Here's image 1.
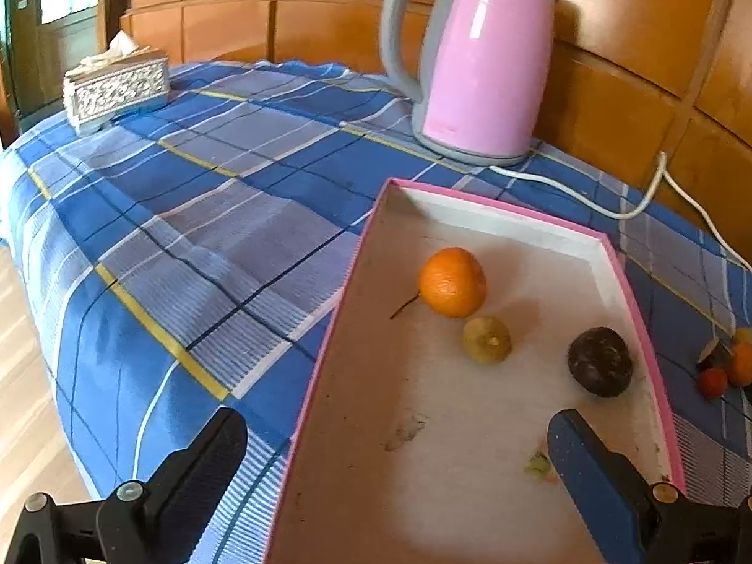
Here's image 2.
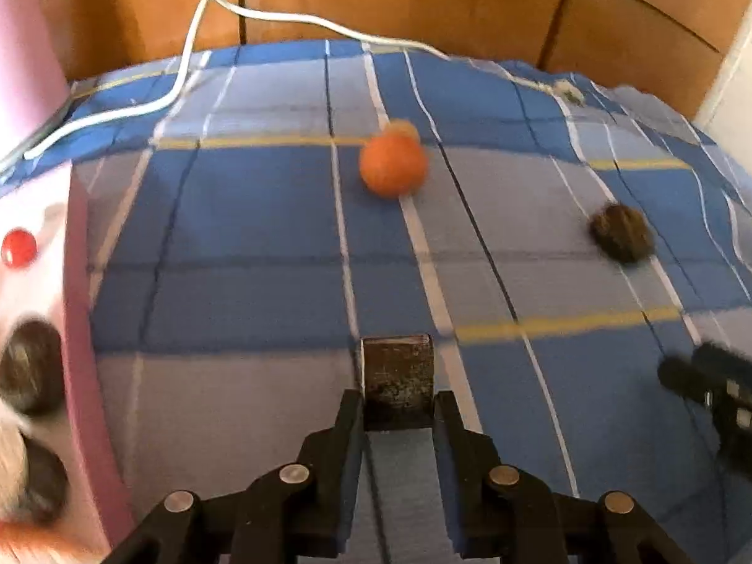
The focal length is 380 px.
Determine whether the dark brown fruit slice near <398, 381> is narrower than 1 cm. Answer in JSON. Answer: {"answer": false}
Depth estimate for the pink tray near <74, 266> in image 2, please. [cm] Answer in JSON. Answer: {"answer_cm": 13.2}
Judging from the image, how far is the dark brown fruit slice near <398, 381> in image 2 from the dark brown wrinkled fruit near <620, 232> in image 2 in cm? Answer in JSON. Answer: {"answer_cm": 18.4}
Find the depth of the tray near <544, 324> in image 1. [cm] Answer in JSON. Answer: {"answer_cm": 23.8}
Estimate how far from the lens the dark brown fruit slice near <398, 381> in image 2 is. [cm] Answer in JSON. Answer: {"answer_cm": 11.2}
